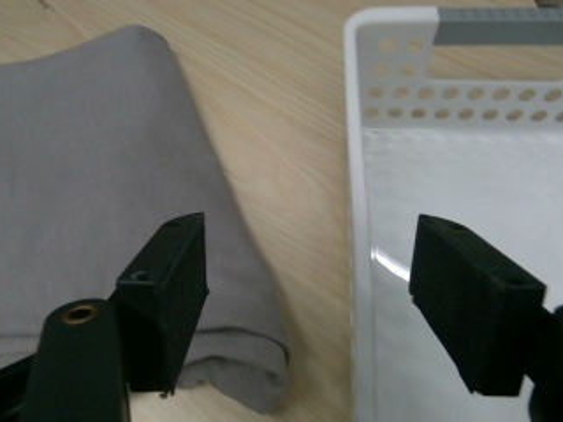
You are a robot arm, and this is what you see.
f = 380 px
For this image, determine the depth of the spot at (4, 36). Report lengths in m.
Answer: 0.311m
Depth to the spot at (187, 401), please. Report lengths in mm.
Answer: 175mm
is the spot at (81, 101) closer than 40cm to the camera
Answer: yes
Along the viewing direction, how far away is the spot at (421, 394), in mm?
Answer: 175mm
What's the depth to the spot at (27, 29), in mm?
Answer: 315mm
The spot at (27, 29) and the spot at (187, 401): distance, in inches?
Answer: 12.9in
